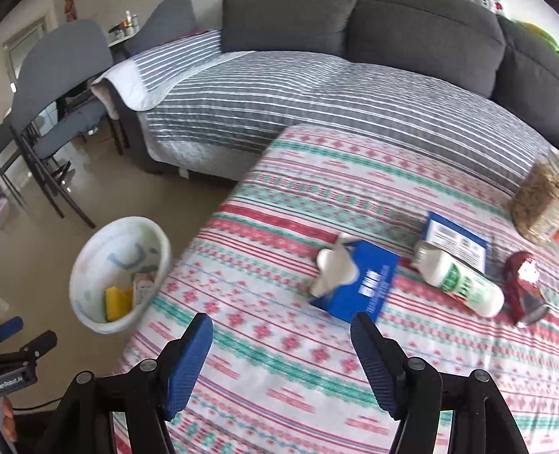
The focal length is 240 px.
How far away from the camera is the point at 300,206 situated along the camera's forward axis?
0.302 m

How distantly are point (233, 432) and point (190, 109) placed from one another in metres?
0.668

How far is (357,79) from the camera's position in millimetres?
529

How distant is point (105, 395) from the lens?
52 millimetres

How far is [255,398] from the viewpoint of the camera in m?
0.166

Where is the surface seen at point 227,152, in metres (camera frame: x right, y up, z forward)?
(-0.138, 0.200, 0.617)

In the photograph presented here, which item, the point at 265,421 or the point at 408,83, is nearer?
the point at 265,421

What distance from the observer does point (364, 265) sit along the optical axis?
221 millimetres

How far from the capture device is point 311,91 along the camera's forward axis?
0.477 meters

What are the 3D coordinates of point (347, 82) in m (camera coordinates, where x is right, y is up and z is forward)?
(0.163, 0.361, 0.509)

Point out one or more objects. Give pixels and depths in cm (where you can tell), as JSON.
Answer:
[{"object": "red crushed can", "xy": [524, 288]}, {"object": "white bottle", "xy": [460, 284], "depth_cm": 18.5}, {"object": "glass jar", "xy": [543, 205]}, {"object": "patterned tablecloth", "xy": [281, 371], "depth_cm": 18.1}, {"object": "blue tissue box", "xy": [360, 288], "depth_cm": 20.6}, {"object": "blue-white box", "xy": [456, 241], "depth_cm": 22.1}]

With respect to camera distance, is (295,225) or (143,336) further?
(295,225)

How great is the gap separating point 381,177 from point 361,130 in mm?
135

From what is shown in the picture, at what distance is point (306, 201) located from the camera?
308 mm

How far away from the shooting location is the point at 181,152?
68.4 cm

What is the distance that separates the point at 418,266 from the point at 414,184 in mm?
158

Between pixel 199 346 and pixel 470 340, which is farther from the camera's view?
pixel 470 340

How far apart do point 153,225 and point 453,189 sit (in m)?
0.461
